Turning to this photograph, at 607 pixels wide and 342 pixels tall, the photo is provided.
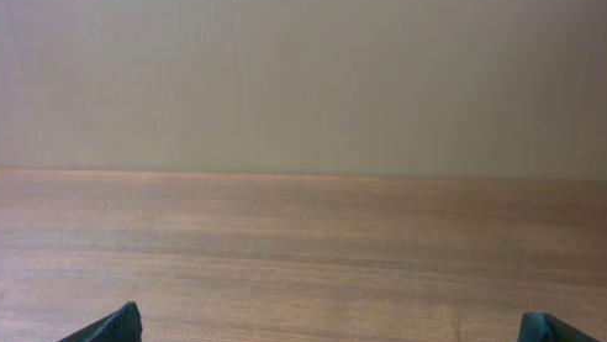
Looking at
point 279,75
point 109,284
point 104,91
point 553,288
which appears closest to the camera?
point 553,288

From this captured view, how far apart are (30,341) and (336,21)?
1.597ft

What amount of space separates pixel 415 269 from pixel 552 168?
32.2 cm

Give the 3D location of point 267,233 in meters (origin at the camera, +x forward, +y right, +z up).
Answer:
(0.489, -0.043, -0.077)

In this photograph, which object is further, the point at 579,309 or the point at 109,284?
the point at 109,284

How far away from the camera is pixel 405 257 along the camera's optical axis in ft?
1.392

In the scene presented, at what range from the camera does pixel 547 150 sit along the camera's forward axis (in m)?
0.560

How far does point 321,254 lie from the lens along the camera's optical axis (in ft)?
1.444

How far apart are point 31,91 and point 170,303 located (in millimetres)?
503

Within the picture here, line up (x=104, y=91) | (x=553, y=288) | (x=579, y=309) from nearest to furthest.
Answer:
(x=579, y=309) < (x=553, y=288) < (x=104, y=91)

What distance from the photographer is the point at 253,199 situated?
0.575 m

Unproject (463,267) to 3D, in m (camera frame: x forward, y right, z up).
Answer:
(0.401, 0.167, -0.100)

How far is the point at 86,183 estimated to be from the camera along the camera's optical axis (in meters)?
0.665

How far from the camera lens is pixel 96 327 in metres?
0.082

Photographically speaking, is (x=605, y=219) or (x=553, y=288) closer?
(x=553, y=288)

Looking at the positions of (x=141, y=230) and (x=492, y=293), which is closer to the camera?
(x=492, y=293)

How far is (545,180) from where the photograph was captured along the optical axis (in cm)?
57.3

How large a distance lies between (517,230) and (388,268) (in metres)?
0.177

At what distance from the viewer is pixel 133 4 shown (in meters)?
0.596

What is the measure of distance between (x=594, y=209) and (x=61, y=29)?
0.799 metres

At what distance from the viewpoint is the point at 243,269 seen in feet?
1.401

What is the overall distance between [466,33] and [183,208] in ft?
1.479

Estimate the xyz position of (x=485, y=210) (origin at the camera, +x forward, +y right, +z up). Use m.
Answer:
(0.504, 0.239, -0.052)
